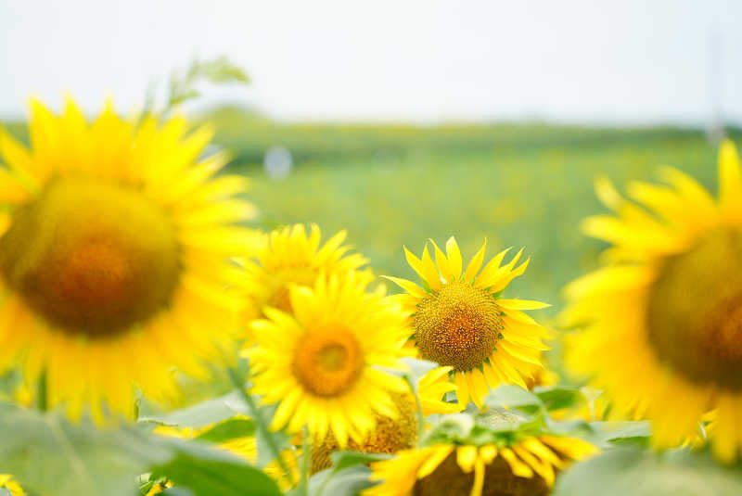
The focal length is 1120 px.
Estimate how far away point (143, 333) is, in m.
0.98
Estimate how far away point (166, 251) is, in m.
0.98
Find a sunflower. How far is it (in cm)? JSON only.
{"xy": [329, 357], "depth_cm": 113.1}
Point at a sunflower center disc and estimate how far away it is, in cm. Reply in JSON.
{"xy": [377, 436], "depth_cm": 119.5}
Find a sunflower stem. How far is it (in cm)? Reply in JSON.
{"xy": [260, 422], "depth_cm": 103.4}
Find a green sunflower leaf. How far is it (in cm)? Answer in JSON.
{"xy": [199, 413], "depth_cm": 131.3}
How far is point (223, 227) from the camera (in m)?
0.99
